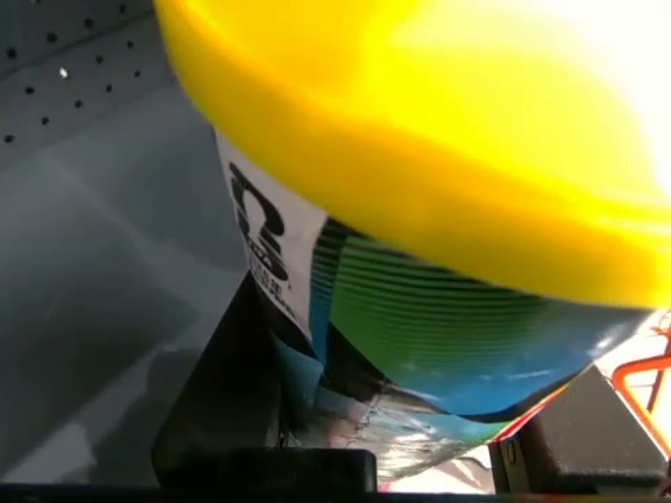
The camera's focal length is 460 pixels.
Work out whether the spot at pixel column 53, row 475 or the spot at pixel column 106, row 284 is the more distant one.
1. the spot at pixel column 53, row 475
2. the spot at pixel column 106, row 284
2. the spot at pixel column 106, row 284
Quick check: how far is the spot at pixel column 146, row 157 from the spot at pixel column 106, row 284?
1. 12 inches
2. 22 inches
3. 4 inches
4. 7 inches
3. 4 inches
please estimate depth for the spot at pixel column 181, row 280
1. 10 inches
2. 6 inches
1. 10 inches
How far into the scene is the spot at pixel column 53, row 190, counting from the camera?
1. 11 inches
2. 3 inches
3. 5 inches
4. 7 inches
1. 11 inches
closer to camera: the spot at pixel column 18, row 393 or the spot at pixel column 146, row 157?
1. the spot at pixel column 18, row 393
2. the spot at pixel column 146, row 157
1. the spot at pixel column 18, row 393
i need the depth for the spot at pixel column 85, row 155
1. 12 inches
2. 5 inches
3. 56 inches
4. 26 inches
1. 12 inches
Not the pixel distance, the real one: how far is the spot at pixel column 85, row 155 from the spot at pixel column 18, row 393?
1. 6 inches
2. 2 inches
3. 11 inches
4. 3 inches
1. 6 inches
